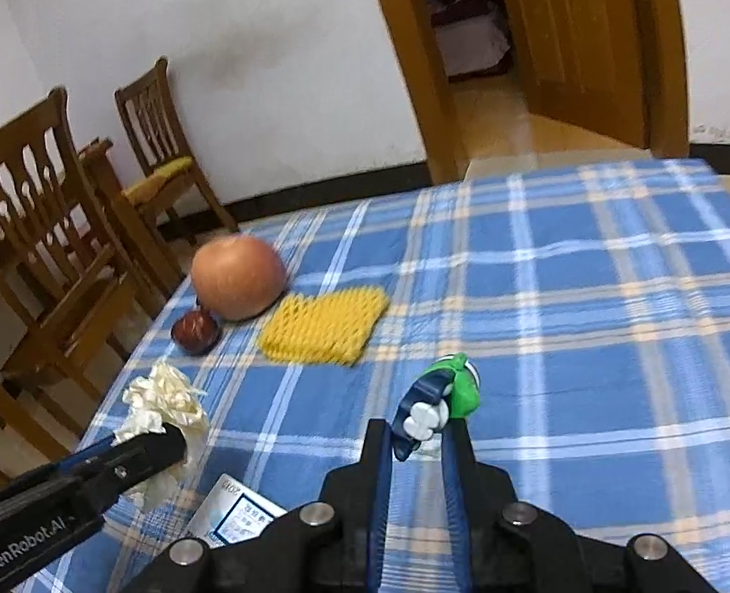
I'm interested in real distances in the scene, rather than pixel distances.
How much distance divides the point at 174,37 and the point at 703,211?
1.907 m

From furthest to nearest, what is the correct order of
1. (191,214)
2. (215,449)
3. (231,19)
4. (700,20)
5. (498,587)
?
(191,214) → (231,19) → (700,20) → (215,449) → (498,587)

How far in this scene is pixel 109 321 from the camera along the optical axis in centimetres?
96.2

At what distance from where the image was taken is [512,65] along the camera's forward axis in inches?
111.71

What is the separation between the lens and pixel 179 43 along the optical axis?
1468mm

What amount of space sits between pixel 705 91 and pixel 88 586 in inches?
69.19

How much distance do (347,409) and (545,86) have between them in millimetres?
2107

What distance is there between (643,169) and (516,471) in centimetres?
29.9

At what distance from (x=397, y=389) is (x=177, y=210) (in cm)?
216.6

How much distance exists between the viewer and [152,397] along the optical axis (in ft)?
0.599

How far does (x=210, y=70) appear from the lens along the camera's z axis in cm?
153.4

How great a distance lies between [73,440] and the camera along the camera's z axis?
1158 millimetres

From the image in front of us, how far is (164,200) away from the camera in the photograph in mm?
1569

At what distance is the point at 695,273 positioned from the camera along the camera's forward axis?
0.697 feet

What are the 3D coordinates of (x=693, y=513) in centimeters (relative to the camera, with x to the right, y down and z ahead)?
(13.3, 8.8, 12.3)

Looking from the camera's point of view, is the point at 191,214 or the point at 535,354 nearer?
the point at 535,354

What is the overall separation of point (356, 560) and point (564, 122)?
219.2cm

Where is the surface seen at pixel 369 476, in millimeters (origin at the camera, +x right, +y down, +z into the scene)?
(0, 40, 90)

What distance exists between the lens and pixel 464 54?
2.818m

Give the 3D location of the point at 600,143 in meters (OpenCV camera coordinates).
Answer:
(0.976, -0.668, 1.554)

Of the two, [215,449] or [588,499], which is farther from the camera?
[215,449]

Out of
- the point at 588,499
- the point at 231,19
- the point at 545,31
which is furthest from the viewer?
the point at 545,31
